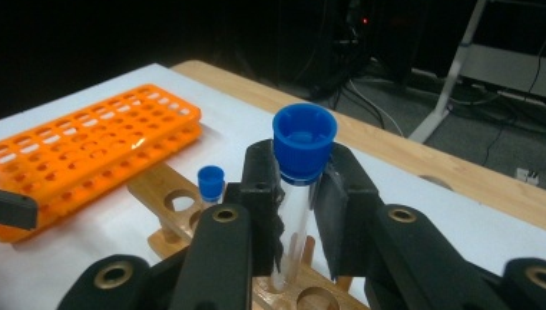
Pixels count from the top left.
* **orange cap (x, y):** Not in the image
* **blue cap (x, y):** [304, 142]
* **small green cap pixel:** Not in frame
